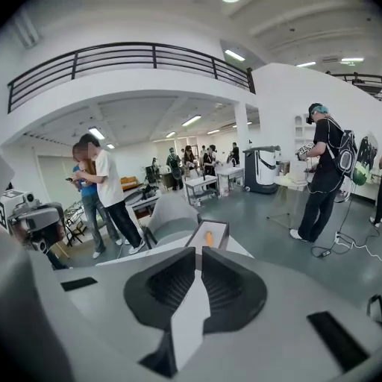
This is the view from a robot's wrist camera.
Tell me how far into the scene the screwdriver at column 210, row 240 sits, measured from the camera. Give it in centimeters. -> Around 47.7 cm.
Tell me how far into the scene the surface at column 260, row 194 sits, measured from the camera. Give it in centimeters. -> Around 239.6 cm.
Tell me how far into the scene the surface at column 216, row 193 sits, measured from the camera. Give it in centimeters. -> Around 282.6 cm.
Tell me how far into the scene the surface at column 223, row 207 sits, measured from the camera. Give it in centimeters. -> Around 219.9 cm.
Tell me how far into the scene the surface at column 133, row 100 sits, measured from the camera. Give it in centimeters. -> Around 201.3 cm.
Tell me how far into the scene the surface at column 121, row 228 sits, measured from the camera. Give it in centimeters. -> Around 128.5 cm.
